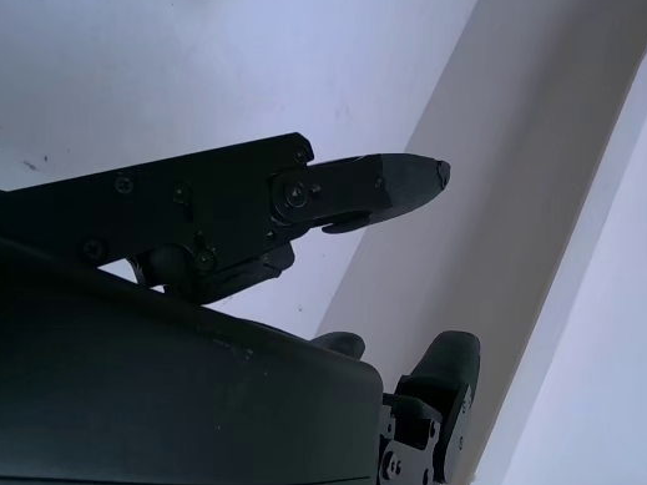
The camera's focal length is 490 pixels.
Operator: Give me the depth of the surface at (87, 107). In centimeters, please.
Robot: 24.9 centimeters.
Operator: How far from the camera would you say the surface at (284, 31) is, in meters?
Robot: 0.363 meters.
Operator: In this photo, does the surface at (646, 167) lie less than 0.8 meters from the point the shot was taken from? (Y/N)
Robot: Y.
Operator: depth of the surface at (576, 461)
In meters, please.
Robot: 0.568 meters.
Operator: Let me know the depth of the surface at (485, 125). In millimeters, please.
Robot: 649 millimeters.
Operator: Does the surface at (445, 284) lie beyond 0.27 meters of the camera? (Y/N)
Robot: Y.
